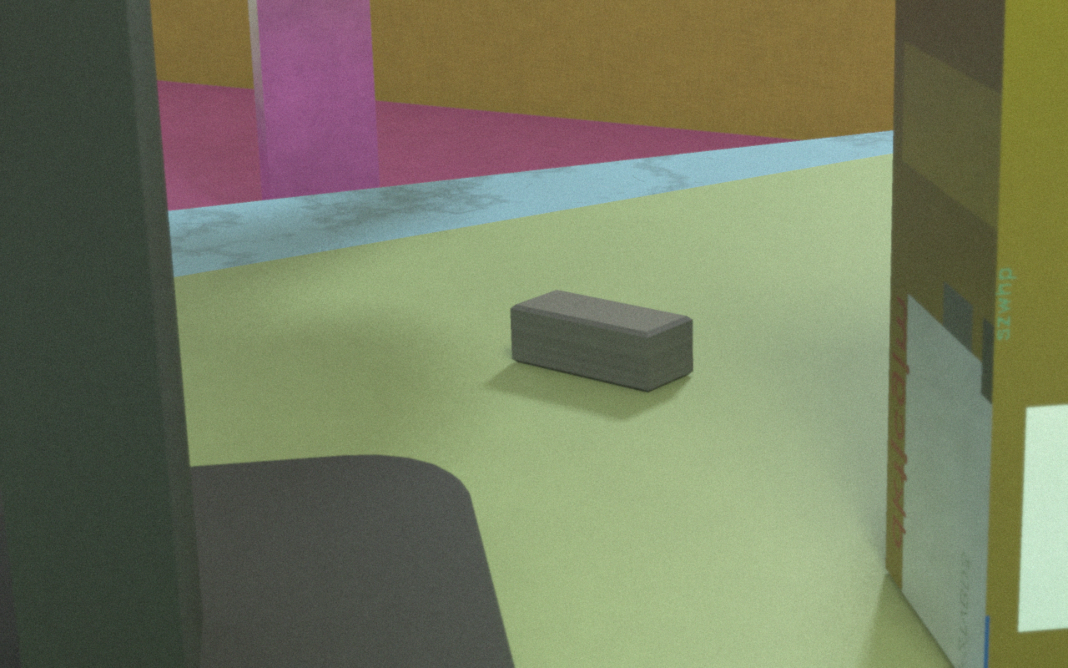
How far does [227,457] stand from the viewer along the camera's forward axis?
0.497 metres

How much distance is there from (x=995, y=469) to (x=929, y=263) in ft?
0.146

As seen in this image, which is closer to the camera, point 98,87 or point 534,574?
point 98,87

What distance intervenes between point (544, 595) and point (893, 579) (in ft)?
0.227

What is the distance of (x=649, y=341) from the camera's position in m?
0.527

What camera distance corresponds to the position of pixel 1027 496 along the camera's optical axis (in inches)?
13.91

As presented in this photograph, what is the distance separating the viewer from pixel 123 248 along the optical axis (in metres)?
0.310

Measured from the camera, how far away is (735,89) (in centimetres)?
413.5

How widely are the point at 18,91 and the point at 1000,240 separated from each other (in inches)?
6.09

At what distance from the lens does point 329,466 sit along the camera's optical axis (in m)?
0.460

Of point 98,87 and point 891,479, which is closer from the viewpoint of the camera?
point 98,87

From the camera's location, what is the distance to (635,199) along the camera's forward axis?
730 mm

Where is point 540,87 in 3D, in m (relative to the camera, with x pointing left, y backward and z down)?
(-0.013, -4.381, -0.512)

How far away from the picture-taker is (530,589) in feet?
1.375

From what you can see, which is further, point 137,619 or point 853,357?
point 853,357

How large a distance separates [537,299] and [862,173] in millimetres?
236

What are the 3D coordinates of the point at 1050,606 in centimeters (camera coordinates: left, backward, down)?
(-8.8, -36.0, 4.6)

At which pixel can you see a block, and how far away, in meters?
(602,340), 0.536 meters
